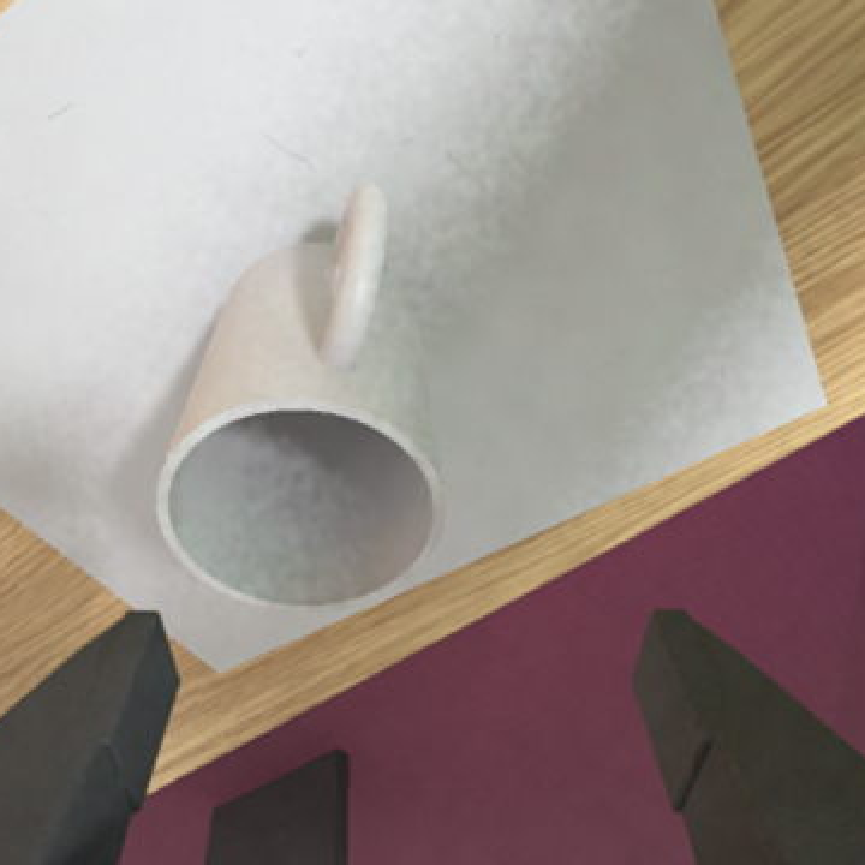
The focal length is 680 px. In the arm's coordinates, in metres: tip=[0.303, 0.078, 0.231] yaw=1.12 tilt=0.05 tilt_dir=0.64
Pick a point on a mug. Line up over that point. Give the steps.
Mug: pixel (306, 472)
Where the gripper would land: (383, 286)
Gap right in the picture ≈ -0.031 m
Gap up in the picture ≈ -0.057 m
Picture right, in the arm's axes = (cos(yaw), sin(yaw)) = (cos(1.12), sin(1.12)) = (0.436, 0.900)
Picture up, in the arm's axes = (-sin(yaw), cos(yaw)) = (-0.900, 0.436)
Move = gap right * picture right + gap up * picture up = -0.031 * (0.436, 0.900) + (-0.057) * (-0.900, 0.436) = (0.038, -0.053) m
New position = tip + move = (0.303, 0.078) + (0.038, -0.053) = (0.341, 0.025) m
Distance to move = sqrt(0.038^2 + (-0.053)^2) = 0.065 m
Lined up to begin with (within 0.02 m)? 0.065 >= 0.02, so no
